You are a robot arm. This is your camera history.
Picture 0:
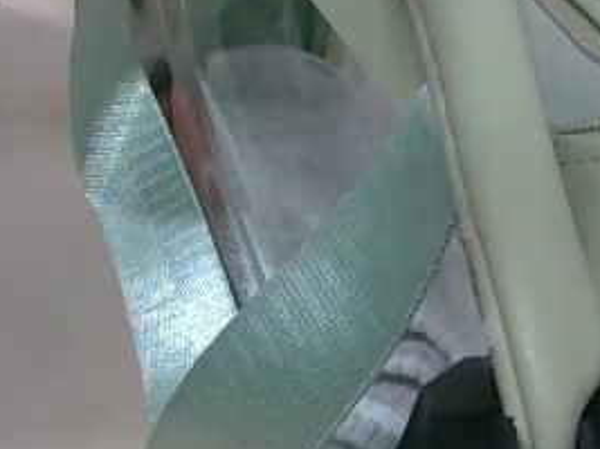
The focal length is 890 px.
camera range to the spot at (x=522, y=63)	9.3 cm
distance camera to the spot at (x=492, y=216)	8.2 cm
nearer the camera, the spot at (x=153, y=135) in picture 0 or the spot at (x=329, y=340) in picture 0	The spot at (x=329, y=340) in picture 0
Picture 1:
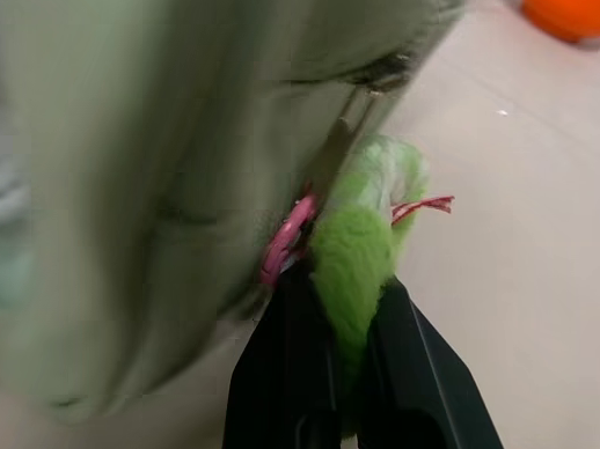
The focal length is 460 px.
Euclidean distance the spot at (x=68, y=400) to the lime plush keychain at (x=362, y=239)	6.2 cm
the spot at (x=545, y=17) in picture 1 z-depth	38.1 cm
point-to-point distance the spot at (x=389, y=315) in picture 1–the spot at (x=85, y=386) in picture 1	5.4 cm
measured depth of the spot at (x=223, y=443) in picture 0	13.4 cm
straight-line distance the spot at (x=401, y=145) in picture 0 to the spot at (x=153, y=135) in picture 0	11.3 cm
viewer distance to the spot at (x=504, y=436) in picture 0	7.1 cm
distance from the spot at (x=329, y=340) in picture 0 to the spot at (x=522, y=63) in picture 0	4.4 cm
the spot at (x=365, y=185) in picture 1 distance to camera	8.0 cm
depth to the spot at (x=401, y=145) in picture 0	10.0 cm
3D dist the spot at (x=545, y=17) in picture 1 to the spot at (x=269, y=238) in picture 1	40.4 cm
